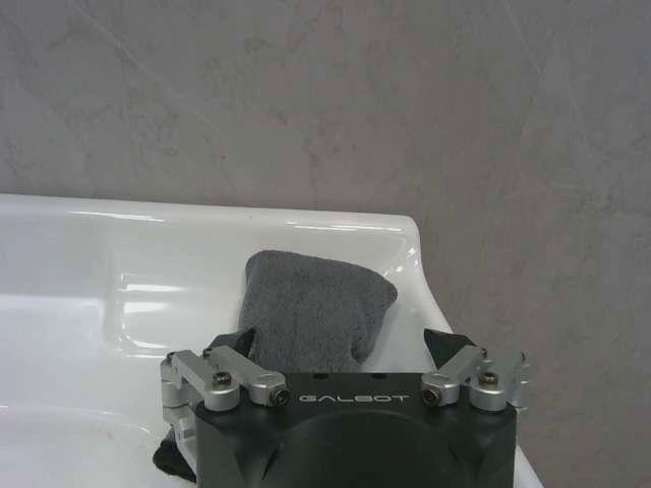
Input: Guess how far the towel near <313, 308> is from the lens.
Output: about 22.6 cm
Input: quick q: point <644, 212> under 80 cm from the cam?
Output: yes
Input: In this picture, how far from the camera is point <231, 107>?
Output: about 27.3 cm
